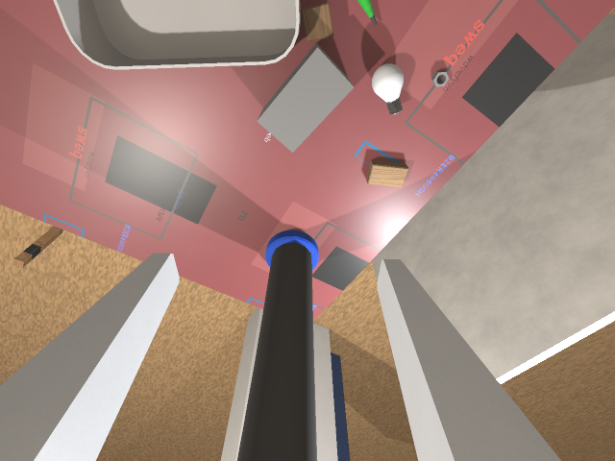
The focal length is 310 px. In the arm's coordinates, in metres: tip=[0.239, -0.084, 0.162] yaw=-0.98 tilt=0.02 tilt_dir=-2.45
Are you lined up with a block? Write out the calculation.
Block: at (305, 99)
Going straight down, the gripper lands at: (296, 113)
Gap right in the picture: about 0.009 m
Gap up in the picture: about 0.015 m
Picture right, in the arm's axes = (cos(yaw), sin(yaw)) = (cos(-0.98), sin(-0.98)) = (0.557, -0.830)
Picture up, in the arm's axes = (-sin(yaw), cos(yaw)) = (0.830, 0.557)
Move = gap right * picture right + gap up * picture up = 0.009 * (0.557, -0.830) + 0.015 * (0.830, 0.557) = (0.017, 0.001) m
Goal = tip + move = (0.239, -0.084) + (0.017, 0.001) = (0.256, -0.083) m
Length of the move = sqrt(0.017^2 + 0.001^2) = 0.017 m
Lined up (within 0.02 m)? 0.017 < 0.02, so yes
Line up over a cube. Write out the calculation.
Cube: at (317, 22)
Going straight down, the gripper lands at: (296, 113)
Gap right in the picture: about 0.019 m
Gap up in the picture: about 0.085 m
Picture right, in the arm's axes = (cos(yaw), sin(yaw)) = (cos(-0.98), sin(-0.98)) = (0.557, -0.830)
Picture up, in the arm's axes = (-sin(yaw), cos(yaw)) = (0.830, 0.557)
Move = gap right * picture right + gap up * picture up = 0.019 * (0.557, -0.830) + 0.085 * (0.830, 0.557) = (0.081, 0.032) m
Goal = tip + move = (0.239, -0.084) + (0.081, 0.032) = (0.320, -0.052) m
Length of the move = sqrt(0.081^2 + 0.032^2) = 0.087 m
Lined up before moving (within 0.02 m)? 0.087 >= 0.02, so no
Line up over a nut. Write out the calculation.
Nut: at (443, 81)
Going straight down, the gripper lands at: (296, 113)
Gap right in the picture: about 0.179 m
Gap up in the picture: about 0.029 m
Picture right, in the arm's axes = (cos(yaw), sin(yaw)) = (cos(-0.98), sin(-0.98)) = (0.557, -0.830)
Picture up, in the arm's axes = (-sin(yaw), cos(yaw)) = (0.830, 0.557)
Move = gap right * picture right + gap up * picture up = 0.179 * (0.557, -0.830) + 0.029 * (0.830, 0.557) = (0.124, -0.132) m
Goal = tip + move = (0.239, -0.084) + (0.124, -0.132) = (0.363, -0.216) m
Length of the move = sqrt(0.124^2 + (-0.132)^2) = 0.181 m
Lined up before moving (within 0.02 m)? 0.181 >= 0.02, so no
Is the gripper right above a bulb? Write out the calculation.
Bulb: at (389, 85)
Going straight down, the gripper lands at: (296, 113)
Gap right in the picture: about 0.105 m
Gap up in the picture: about 0.027 m
Picture right, in the arm's axes = (cos(yaw), sin(yaw)) = (cos(-0.98), sin(-0.98)) = (0.557, -0.830)
Picture up, in the arm's axes = (-sin(yaw), cos(yaw)) = (0.830, 0.557)
Move = gap right * picture right + gap up * picture up = 0.105 * (0.557, -0.830) + 0.027 * (0.830, 0.557) = (0.081, -0.072) m
Goal = tip + move = (0.239, -0.084) + (0.081, -0.072) = (0.320, -0.156) m
Length of the move = sqrt(0.081^2 + (-0.072)^2) = 0.108 m
Lined up (within 0.02 m)? 0.108 >= 0.02, so no
